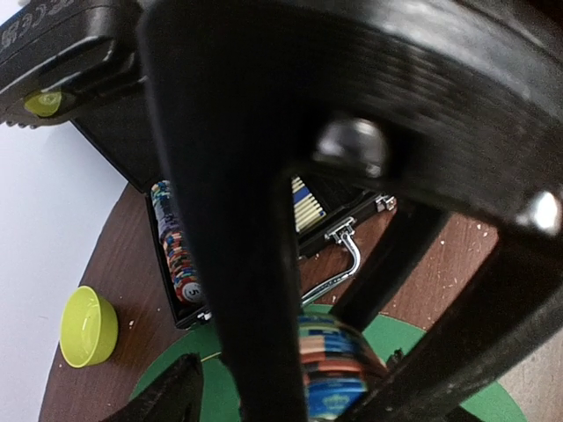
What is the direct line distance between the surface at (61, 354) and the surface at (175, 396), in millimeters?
Estimated: 514 mm.
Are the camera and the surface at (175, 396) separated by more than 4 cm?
Yes
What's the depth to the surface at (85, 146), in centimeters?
40 cm, roughly.
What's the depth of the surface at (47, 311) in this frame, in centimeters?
Somewhere near 38 cm.
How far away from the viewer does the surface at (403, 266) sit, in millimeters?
The depth is 75 mm.
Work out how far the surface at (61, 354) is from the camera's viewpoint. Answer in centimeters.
37 cm or so.
